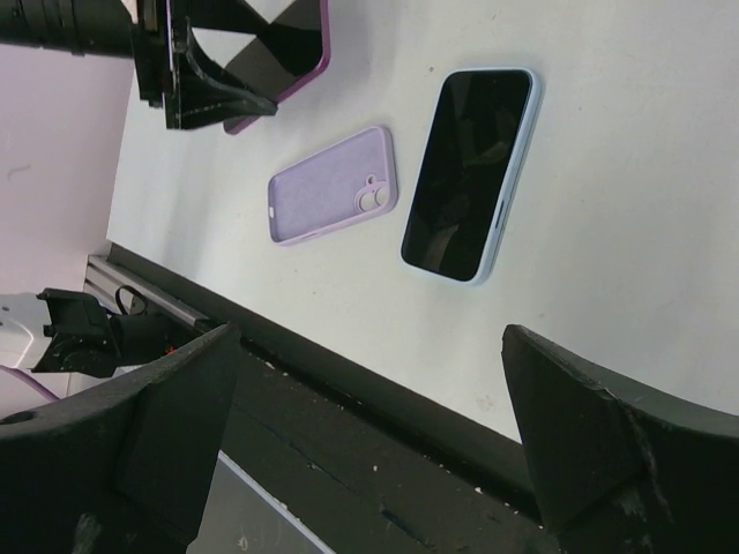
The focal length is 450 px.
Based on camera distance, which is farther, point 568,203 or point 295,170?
point 295,170

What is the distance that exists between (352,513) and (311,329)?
16.1 cm

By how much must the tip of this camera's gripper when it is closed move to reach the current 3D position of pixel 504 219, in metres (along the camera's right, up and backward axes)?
(0.088, 0.057, -0.153)

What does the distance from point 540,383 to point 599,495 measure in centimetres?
3.3

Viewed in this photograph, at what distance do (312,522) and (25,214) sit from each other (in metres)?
0.648

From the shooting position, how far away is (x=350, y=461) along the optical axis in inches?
14.90

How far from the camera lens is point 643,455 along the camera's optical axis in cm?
7.1

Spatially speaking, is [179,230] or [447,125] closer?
[447,125]

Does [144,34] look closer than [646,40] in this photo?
No

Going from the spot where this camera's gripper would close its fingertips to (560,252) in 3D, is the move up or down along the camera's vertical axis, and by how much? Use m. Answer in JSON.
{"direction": "up", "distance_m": 0.034}

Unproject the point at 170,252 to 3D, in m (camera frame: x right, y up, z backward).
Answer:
(-0.274, 0.037, -0.602)

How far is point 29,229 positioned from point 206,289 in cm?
38.3

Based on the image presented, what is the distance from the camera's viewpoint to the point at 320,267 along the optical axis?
1.365ft

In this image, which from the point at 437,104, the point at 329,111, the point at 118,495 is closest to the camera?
the point at 118,495

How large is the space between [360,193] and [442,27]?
143mm

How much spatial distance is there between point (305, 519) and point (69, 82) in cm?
71.6

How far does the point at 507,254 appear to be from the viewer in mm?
301

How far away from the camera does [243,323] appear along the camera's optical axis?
50.0 centimetres

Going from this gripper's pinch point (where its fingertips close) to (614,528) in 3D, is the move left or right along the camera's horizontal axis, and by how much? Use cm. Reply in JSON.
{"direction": "right", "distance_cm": 4.5}

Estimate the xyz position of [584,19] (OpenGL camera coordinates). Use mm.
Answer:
(130, 161, -276)

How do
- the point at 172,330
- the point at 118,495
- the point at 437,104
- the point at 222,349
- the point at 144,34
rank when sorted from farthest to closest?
the point at 172,330
the point at 437,104
the point at 144,34
the point at 222,349
the point at 118,495

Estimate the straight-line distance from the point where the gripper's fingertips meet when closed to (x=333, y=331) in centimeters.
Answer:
25.8

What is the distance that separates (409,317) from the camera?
0.350 m

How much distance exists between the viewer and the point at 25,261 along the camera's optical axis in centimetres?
70.9

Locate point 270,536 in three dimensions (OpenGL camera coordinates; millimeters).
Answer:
(-102, -251, -438)

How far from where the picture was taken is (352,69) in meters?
0.401

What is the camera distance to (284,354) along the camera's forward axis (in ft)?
1.488
